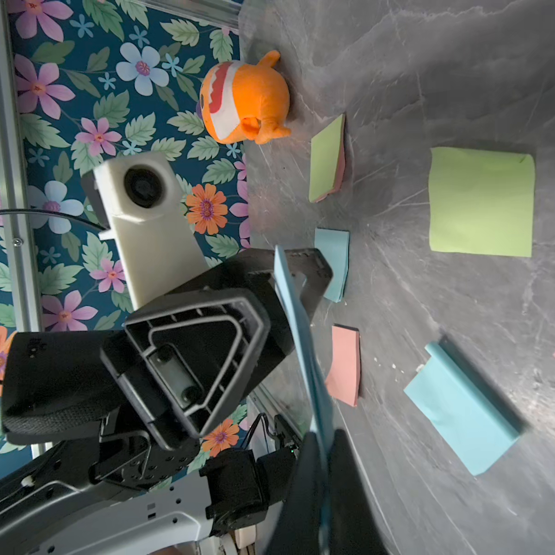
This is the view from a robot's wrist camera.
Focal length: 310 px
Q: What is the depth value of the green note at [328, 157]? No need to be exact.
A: ~36 cm
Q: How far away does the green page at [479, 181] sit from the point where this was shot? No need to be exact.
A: ~21 cm
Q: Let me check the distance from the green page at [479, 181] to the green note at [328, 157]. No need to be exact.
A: ~19 cm
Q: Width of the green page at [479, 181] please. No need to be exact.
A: ~7 cm
